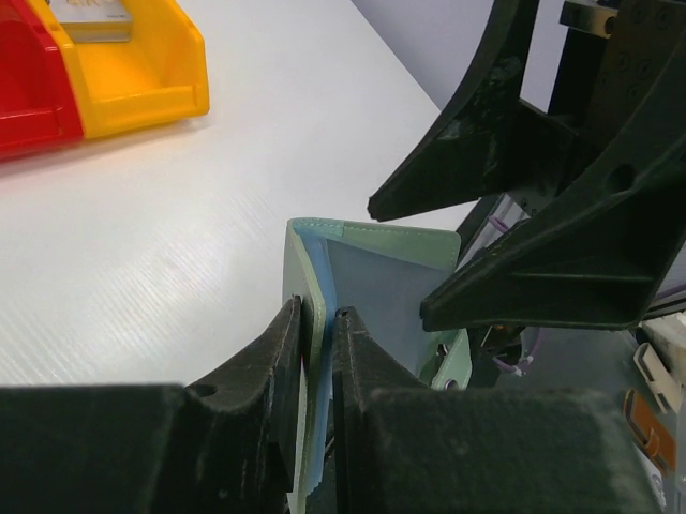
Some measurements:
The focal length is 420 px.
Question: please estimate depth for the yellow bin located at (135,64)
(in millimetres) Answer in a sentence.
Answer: By my estimate, the yellow bin located at (135,64) is 414 mm from the camera.

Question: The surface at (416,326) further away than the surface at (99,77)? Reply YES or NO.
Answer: NO

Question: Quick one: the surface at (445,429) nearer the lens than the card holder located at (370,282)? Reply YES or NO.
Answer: YES

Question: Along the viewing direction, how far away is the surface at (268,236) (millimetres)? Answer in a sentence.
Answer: The distance between the lens and the surface at (268,236) is 424 mm.

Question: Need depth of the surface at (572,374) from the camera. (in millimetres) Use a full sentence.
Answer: The distance from the camera to the surface at (572,374) comes out to 624 mm.

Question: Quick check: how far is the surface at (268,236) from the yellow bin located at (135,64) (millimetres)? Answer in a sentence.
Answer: Measured point to point, the surface at (268,236) and the yellow bin located at (135,64) are 216 mm apart.

